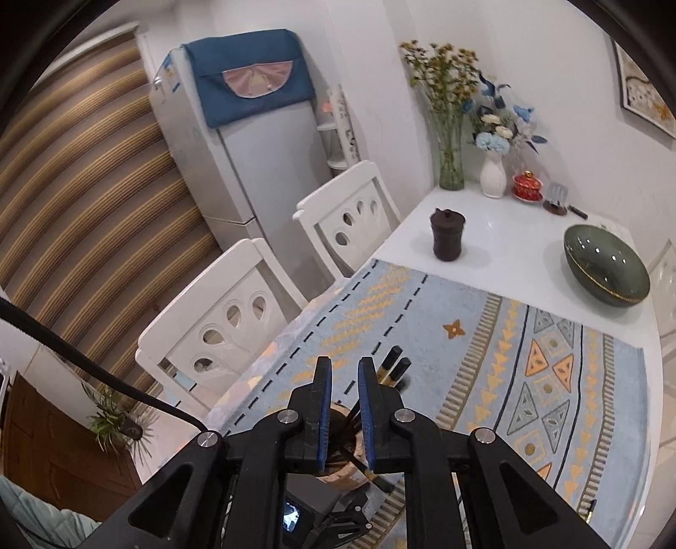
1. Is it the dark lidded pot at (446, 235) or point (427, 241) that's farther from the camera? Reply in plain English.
Point (427, 241) is deeper.
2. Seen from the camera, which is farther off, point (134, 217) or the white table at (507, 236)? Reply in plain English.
That would be point (134, 217).
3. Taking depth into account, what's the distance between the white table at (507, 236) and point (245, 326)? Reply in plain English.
About 68.9 centimeters.
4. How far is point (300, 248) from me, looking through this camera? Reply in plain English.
About 121.7 centimeters from the camera.
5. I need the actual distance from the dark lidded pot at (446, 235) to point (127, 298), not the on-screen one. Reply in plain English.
My estimate is 159.0 centimeters.
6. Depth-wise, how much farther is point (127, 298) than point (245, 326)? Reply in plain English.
Point (127, 298) is farther by 59.6 centimeters.
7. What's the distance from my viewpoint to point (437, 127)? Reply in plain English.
68.2 centimeters.
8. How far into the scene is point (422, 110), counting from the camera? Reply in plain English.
The camera is 64.4 centimeters from point (422, 110).
